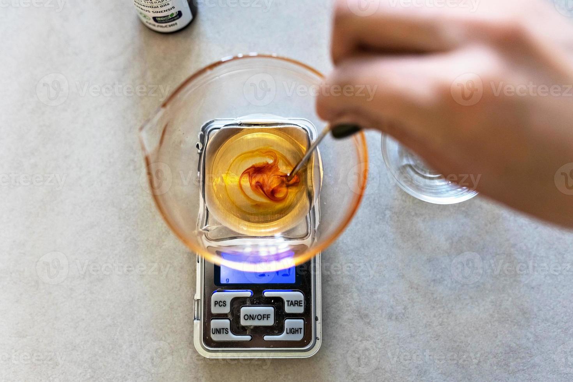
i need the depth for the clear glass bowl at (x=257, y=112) Close to 282 mm.
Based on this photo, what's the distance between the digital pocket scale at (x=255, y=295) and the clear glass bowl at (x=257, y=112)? Just about 93 mm.
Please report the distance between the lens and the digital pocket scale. It's 290 mm away.
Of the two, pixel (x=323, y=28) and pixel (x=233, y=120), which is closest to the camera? Pixel (x=233, y=120) is the nearer one.
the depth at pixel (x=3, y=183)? I'd say 316 mm.
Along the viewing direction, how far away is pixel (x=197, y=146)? It's about 277 mm away.
